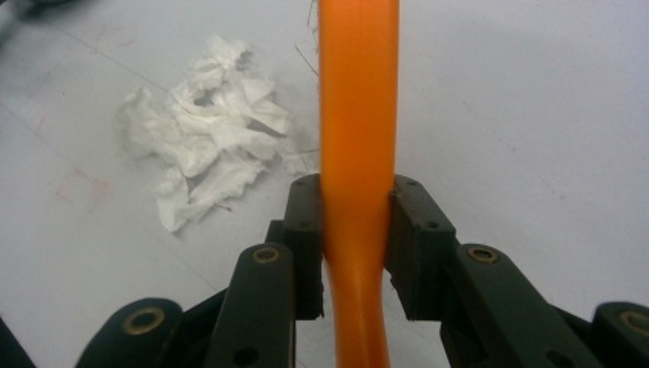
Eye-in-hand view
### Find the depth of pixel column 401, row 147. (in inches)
Pixel column 401, row 147 sits about 8.1 in away.

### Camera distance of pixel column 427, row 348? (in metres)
Its depth is about 0.168 m.

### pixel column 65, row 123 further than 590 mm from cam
no

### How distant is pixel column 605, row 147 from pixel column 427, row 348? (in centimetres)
Straight line: 14.3 cm.

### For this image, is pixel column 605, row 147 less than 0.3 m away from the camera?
yes

